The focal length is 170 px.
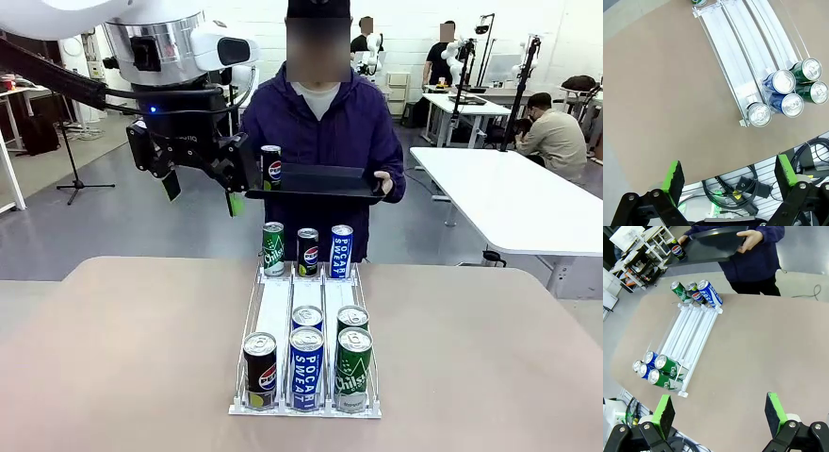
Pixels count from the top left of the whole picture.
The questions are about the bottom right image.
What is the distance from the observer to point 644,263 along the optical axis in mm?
2917

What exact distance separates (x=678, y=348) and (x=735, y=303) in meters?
0.304

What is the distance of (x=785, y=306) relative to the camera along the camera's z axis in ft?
1.898

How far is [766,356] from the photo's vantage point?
0.535 meters

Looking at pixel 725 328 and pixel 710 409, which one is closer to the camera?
pixel 710 409

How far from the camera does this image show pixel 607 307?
353.7 centimetres

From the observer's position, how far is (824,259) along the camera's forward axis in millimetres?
1606

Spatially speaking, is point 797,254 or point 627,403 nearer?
point 627,403

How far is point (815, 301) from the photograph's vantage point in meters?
0.531

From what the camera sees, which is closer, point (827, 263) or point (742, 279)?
point (742, 279)

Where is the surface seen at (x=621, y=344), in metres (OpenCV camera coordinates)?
(-0.608, 0.032, 0.993)

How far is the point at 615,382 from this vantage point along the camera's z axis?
235.3 cm

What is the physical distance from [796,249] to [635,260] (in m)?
2.630

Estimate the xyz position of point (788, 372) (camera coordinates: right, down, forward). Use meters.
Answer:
(0.218, 0.101, 0.478)

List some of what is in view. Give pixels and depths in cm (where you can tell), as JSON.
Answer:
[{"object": "rack", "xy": [689, 336], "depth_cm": 71.9}, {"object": "table", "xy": [770, 348], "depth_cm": 53.9}, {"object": "person", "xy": [761, 259], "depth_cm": 75.4}, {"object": "Pepsi can", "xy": [678, 248]}, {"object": "black tray", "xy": [709, 244], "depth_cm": 62.4}]

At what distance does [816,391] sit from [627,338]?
3.388 ft

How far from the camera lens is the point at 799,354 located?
484 mm

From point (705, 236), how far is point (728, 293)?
134.9 centimetres
